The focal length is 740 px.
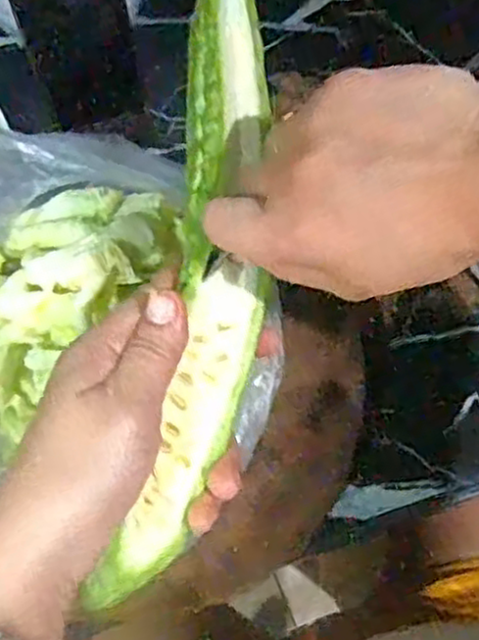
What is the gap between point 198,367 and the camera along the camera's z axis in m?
0.309

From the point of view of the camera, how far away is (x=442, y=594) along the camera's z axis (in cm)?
55.0

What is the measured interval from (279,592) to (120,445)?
873 mm

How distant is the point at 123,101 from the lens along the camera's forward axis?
1.760ft

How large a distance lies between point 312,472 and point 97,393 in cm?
20.8

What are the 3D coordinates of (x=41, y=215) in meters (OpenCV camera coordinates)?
(-0.117, -0.062, 0.440)

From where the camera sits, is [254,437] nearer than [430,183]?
No

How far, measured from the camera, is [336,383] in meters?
0.449

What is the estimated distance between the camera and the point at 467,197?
0.261 metres

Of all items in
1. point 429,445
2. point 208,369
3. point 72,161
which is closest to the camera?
point 208,369

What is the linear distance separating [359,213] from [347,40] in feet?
1.329

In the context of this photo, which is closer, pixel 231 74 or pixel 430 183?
pixel 430 183

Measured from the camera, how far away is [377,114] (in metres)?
0.269

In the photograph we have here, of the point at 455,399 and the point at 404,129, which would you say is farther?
the point at 455,399

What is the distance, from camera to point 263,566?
420 mm

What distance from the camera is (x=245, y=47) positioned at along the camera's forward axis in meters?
0.338

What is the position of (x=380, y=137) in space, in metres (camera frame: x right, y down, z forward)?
(0.051, -0.065, 0.268)

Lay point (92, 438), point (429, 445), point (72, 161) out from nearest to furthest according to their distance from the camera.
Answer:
point (92, 438) < point (72, 161) < point (429, 445)

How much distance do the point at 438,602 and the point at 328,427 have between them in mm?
199

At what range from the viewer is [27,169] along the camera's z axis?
0.415m

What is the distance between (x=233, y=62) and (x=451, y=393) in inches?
10.88

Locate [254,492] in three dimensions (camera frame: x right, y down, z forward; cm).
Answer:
(0.8, 9.6, 41.4)

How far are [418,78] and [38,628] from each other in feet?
0.786
